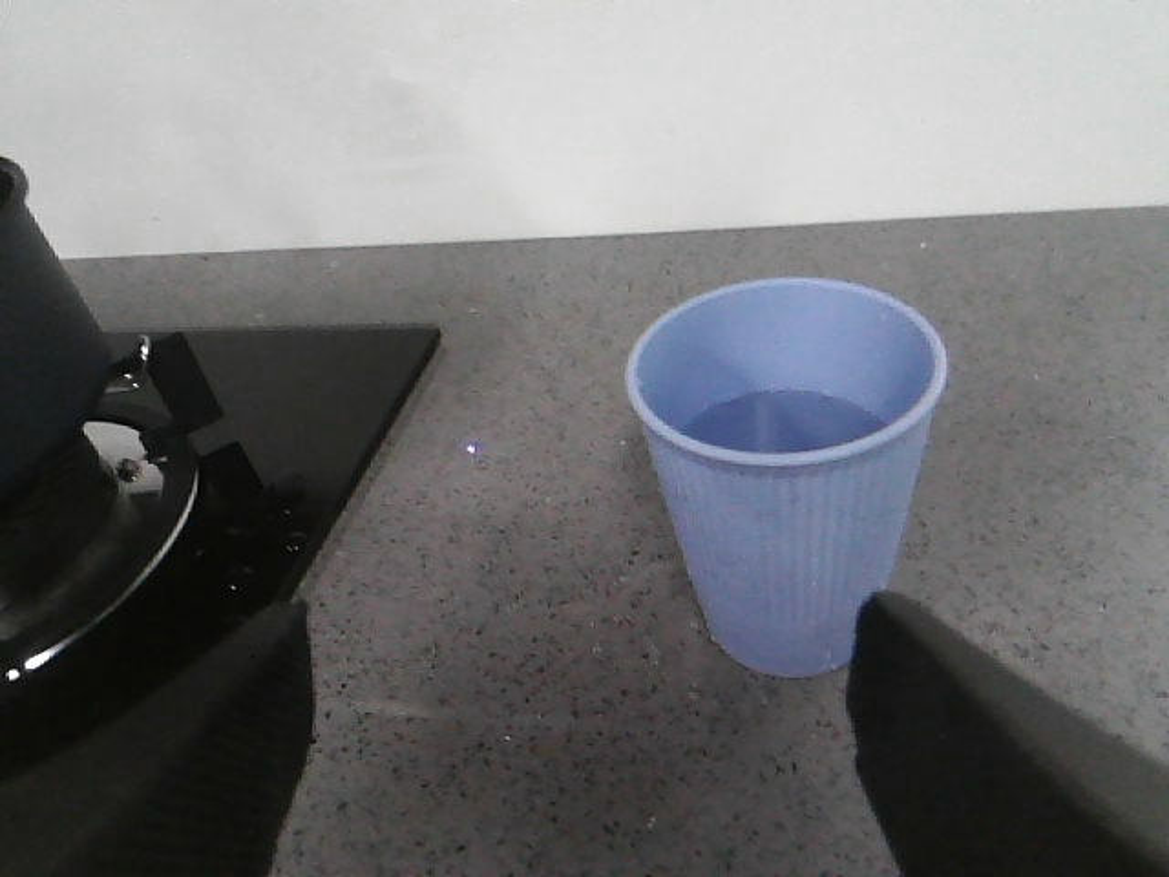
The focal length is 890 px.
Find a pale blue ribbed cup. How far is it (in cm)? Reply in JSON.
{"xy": [789, 534], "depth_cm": 22.7}
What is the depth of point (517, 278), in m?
0.515
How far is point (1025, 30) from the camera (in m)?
0.423
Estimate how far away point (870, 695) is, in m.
0.107
